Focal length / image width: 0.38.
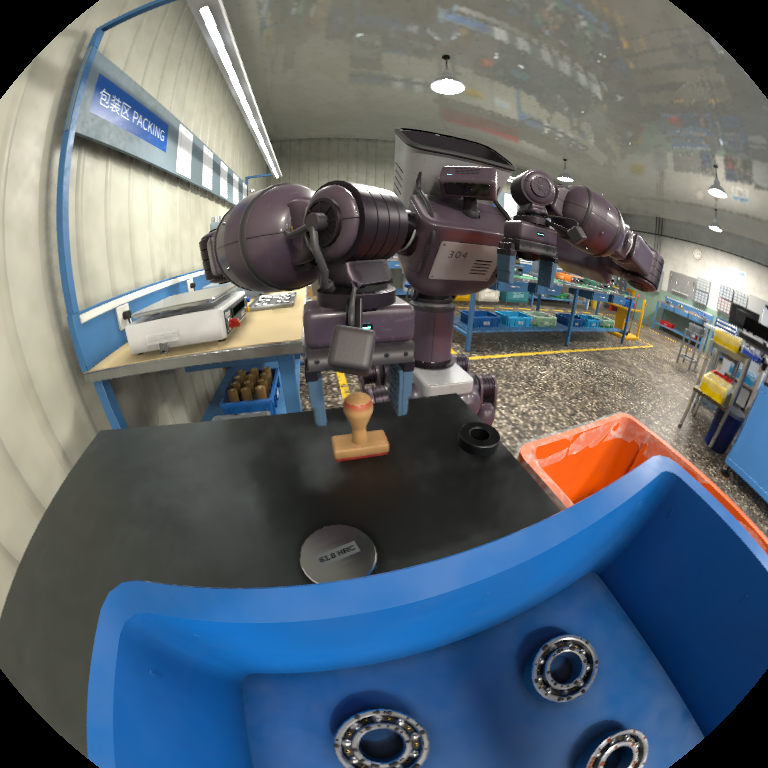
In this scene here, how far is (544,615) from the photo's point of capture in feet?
0.460

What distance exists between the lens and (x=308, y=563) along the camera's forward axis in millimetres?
183

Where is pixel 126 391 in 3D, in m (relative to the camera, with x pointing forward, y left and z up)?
(0.766, 0.953, -0.028)

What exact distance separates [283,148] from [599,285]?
550.6cm

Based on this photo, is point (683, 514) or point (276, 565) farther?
point (276, 565)

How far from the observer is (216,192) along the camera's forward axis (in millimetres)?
1529

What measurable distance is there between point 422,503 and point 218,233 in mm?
360

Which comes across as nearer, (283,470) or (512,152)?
(283,470)

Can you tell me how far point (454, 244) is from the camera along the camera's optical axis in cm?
64.6

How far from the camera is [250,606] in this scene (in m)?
0.070

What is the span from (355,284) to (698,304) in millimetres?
8920

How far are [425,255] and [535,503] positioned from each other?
0.608 m

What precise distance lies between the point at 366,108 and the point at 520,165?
12.152 feet

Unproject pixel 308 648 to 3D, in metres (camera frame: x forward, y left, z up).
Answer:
(0.084, 0.033, -0.115)

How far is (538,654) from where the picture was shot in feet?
0.346

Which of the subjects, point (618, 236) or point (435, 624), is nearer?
point (435, 624)

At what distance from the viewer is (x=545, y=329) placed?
308.4 centimetres

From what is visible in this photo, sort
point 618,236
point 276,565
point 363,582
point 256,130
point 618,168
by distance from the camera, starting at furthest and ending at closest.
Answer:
point 618,168
point 256,130
point 618,236
point 276,565
point 363,582

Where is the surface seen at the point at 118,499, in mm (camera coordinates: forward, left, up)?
(213, 307, -134)

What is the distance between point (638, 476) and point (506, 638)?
138 mm

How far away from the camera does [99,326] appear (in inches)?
21.97

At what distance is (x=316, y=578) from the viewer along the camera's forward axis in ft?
0.563

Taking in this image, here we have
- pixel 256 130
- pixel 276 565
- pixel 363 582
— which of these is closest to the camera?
pixel 363 582
